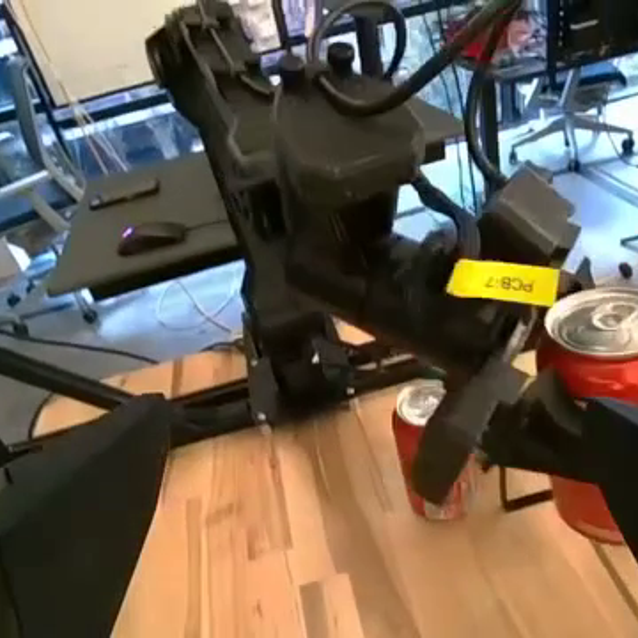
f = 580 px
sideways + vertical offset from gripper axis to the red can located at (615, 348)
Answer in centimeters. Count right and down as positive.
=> (11.5, 4.8)
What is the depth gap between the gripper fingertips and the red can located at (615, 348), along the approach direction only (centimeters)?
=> 14.3
